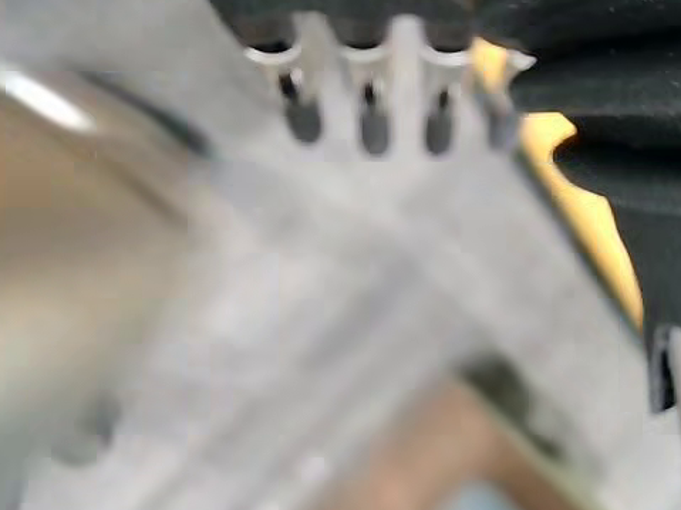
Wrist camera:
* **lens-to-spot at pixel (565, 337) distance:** 684 mm
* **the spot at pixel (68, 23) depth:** 477 mm
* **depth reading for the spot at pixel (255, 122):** 527 mm
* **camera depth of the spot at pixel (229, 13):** 96 mm
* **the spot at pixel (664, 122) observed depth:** 56 mm
